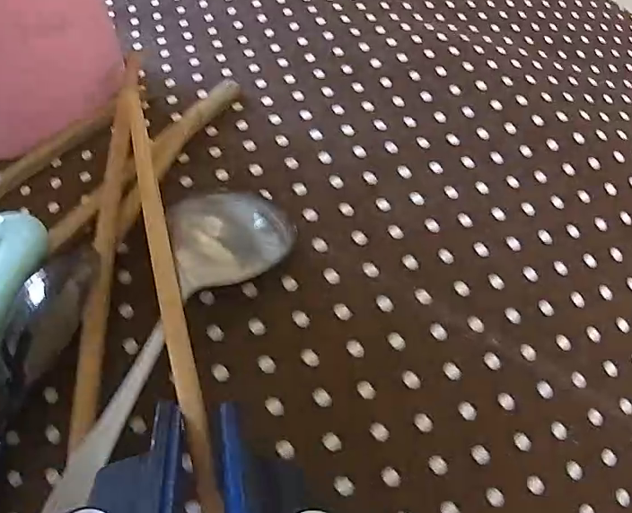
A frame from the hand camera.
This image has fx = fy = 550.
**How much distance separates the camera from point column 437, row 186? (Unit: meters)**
About 0.181 meters.

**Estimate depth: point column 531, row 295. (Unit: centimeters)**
About 15.7 centimeters.

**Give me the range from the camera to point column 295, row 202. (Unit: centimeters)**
About 17.7 centimeters.

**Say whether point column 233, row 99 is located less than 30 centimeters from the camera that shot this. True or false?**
True.

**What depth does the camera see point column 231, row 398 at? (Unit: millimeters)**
About 138 millimeters.

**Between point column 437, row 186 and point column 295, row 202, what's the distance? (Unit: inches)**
About 1.9 inches.

